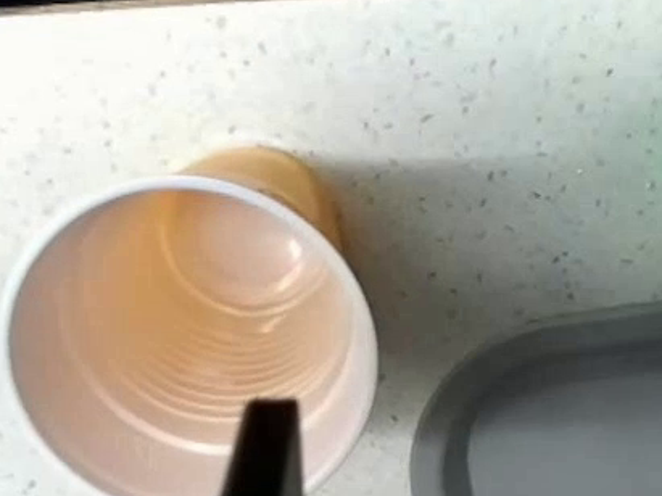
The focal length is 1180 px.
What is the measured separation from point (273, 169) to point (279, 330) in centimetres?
6.3

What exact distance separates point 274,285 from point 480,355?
0.074 metres

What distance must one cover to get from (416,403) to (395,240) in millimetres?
60

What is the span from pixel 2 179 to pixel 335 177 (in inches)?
4.35

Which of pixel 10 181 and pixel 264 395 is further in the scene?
pixel 10 181

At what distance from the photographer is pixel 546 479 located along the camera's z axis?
1.357 ft

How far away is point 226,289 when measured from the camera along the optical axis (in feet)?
1.330

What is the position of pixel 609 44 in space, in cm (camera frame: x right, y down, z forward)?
(8.9, -6.5, 37.6)

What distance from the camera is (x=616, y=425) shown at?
15.94 inches

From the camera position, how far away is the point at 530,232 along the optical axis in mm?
395

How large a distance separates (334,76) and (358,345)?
11.1 centimetres

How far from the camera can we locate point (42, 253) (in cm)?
27.8

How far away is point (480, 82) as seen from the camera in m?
0.382

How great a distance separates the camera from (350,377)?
31.1 centimetres

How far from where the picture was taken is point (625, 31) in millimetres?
375

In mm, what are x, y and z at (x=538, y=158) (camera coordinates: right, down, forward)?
(68, -29, 388)

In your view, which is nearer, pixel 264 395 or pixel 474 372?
pixel 264 395

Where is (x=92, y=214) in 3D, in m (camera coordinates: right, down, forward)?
(-0.057, -0.008, 0.287)

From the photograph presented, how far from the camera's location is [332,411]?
315 mm

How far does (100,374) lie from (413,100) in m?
0.135
